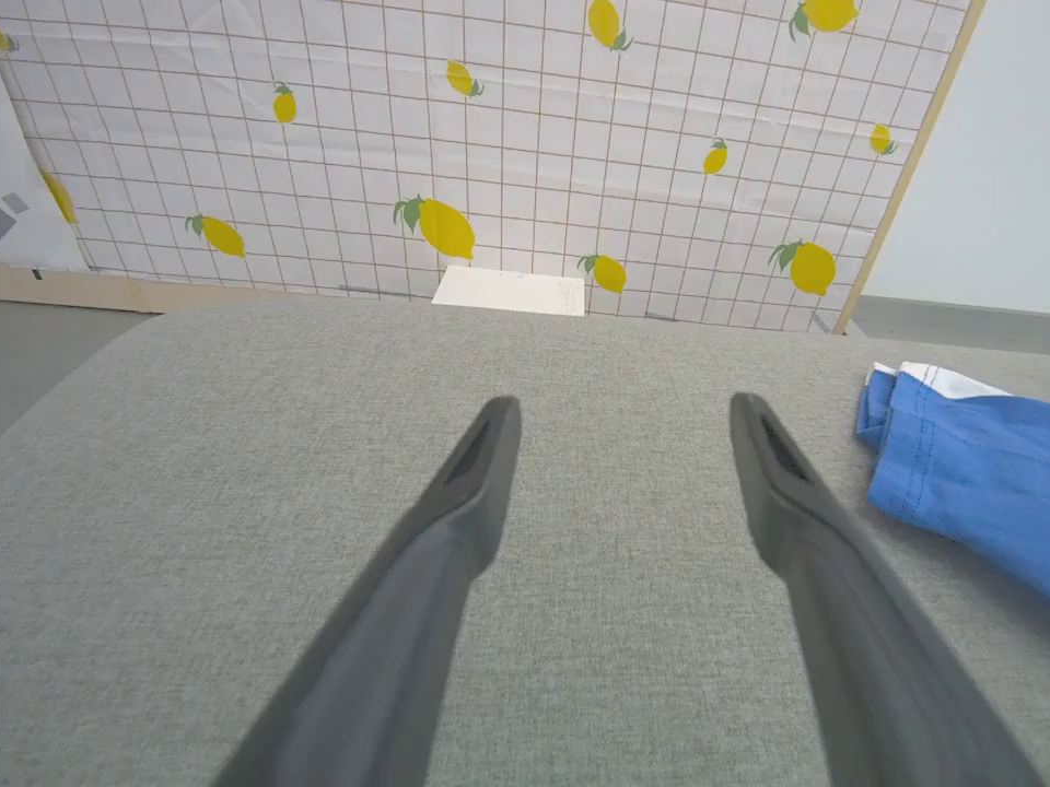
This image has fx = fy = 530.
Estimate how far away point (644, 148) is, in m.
0.742
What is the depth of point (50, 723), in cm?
14.2
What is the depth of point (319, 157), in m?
0.728
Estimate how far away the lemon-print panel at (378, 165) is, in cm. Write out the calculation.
Physical size ≈ 124.5 cm
Edges: (39, 165), (910, 165)
Apparent size = 910 - 39 = 871 px
Distance = focal length · physical size / apparent size = 530 · 124.5 / 871 = 75.8 cm
